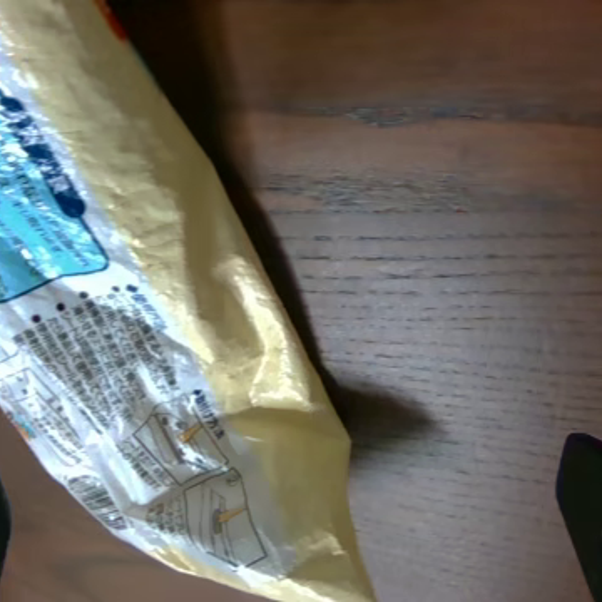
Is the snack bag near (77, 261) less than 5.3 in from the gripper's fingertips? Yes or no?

Yes

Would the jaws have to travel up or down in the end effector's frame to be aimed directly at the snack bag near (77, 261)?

Up

